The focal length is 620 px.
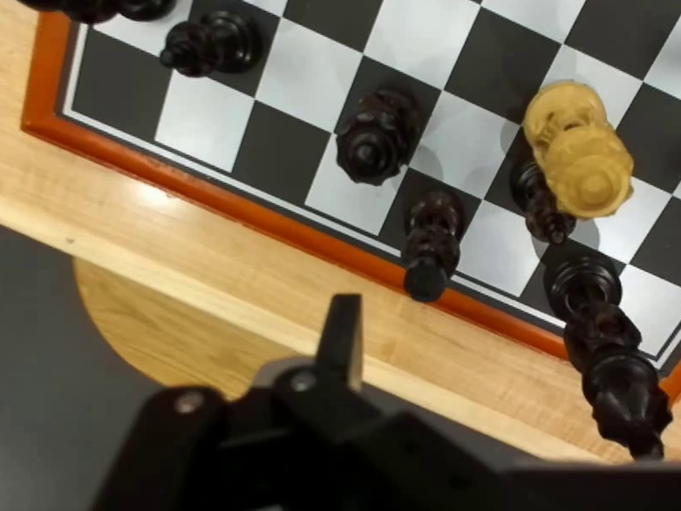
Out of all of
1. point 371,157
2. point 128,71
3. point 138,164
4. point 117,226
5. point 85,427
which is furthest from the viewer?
point 85,427

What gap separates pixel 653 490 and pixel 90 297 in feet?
2.612

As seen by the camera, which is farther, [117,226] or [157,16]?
[117,226]

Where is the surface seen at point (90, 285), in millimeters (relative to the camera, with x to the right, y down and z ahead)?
(-296, 36, 796)

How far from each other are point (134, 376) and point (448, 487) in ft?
5.465

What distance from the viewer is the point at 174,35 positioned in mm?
244

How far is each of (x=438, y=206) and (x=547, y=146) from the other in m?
0.080

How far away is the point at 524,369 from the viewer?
346 mm

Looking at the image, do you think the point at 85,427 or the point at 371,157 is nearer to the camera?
the point at 371,157

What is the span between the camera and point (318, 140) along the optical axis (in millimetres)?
302

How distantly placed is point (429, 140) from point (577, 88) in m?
0.070

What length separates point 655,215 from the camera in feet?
0.919

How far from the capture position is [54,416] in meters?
1.767

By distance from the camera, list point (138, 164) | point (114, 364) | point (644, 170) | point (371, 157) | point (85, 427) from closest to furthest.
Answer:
point (371, 157) → point (644, 170) → point (138, 164) → point (114, 364) → point (85, 427)

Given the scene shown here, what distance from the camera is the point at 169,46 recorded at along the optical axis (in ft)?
0.764

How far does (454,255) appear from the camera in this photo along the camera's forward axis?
0.834 feet

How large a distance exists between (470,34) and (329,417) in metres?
0.213

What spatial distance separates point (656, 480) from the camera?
0.087 meters

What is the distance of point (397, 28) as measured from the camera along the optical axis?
0.898 ft

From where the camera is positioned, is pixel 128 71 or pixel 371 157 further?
pixel 128 71

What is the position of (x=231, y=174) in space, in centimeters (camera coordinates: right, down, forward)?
(-5.3, -4.0, 31.8)

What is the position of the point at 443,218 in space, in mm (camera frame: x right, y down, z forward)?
(48, -17, 289)

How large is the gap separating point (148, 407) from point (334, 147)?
0.209m
